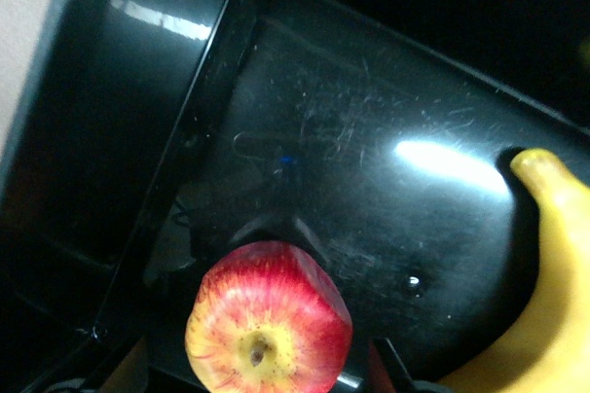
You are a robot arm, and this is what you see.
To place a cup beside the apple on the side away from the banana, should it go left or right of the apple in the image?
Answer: left
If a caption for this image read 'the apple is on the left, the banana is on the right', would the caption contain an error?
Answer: no
